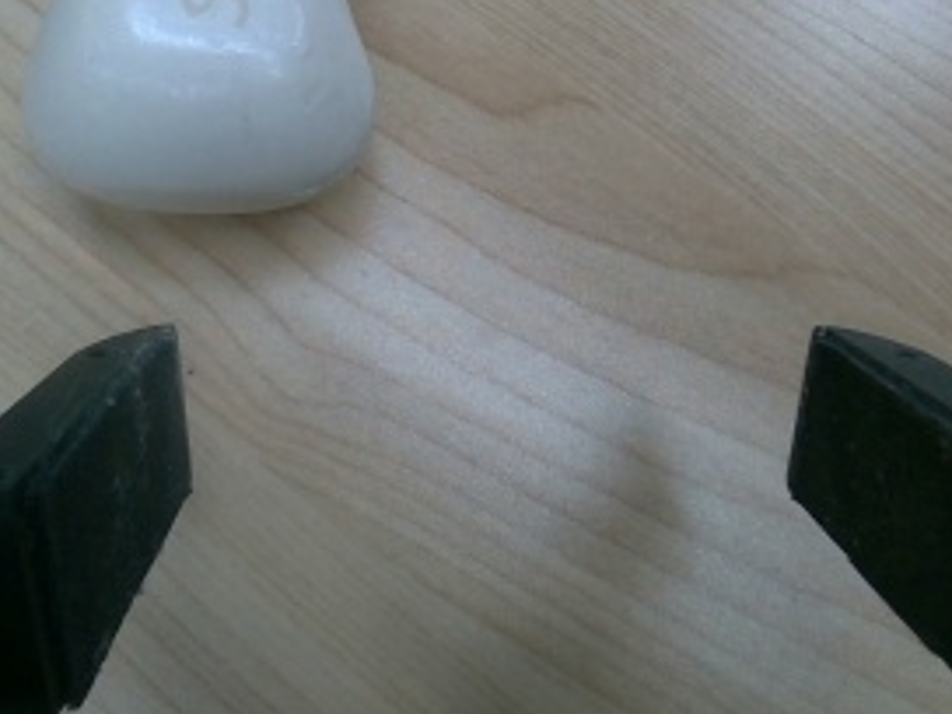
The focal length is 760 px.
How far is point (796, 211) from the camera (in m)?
0.14
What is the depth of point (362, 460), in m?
0.12
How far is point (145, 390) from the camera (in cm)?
8.4
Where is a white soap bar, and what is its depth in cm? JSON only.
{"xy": [201, 82], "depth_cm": 10.3}
